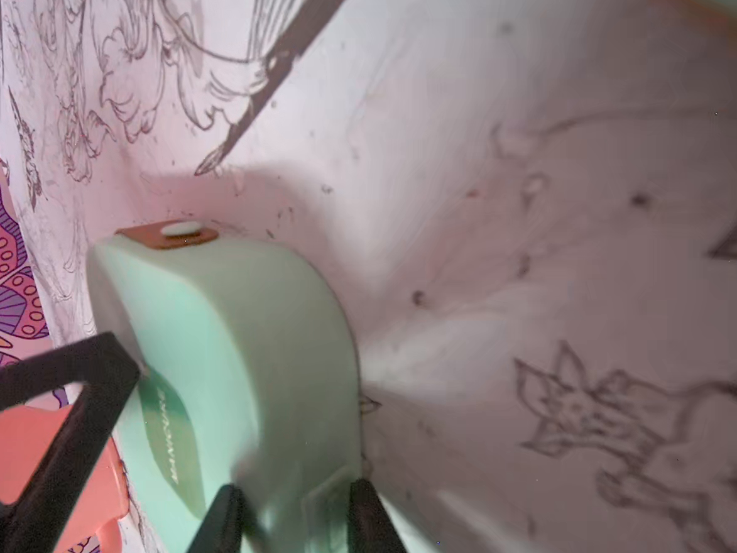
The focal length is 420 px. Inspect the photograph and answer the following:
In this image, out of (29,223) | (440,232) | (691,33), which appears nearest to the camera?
(691,33)

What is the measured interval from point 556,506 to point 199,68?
122mm

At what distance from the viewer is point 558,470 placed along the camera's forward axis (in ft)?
0.238

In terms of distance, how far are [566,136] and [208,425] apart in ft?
0.279

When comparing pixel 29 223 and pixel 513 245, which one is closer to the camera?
pixel 513 245

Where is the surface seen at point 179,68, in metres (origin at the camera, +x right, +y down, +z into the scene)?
(-0.057, -0.058, 0.117)

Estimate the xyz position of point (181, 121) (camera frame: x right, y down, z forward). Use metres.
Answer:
(-0.058, -0.045, 0.123)

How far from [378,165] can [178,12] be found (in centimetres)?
8.1

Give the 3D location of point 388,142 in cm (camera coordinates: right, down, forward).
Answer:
(0.3, -2.3, 7.8)

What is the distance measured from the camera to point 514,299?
7.0 cm

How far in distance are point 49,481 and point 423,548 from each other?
3.49 inches

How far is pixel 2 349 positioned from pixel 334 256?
0.530 meters

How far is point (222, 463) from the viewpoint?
0.091 m

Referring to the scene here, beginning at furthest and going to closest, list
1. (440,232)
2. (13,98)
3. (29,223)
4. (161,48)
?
(29,223) > (13,98) > (161,48) > (440,232)

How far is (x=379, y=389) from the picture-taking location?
0.308 feet

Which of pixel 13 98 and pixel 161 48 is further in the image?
pixel 13 98

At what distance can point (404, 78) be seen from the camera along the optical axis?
0.238ft

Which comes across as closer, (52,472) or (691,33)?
(691,33)

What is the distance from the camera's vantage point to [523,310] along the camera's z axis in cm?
7.0

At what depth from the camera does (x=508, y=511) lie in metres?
0.081

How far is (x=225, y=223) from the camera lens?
0.120 meters

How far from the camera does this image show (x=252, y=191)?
0.108 meters
